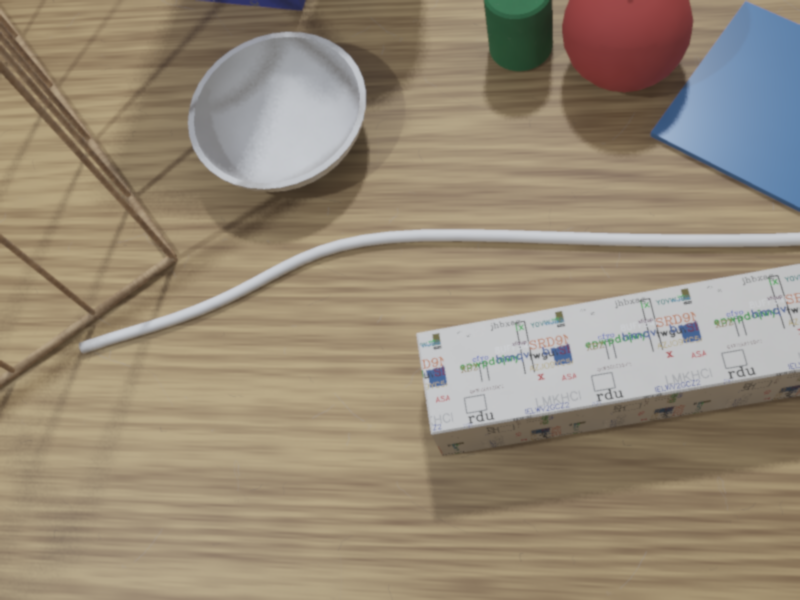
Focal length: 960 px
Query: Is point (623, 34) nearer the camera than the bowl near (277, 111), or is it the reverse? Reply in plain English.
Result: Point (623, 34) is closest.
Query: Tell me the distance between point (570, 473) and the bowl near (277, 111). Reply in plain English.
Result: Roughly 24.2 cm in a straight line.
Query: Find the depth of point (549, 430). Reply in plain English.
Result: The depth is 41.2 cm.
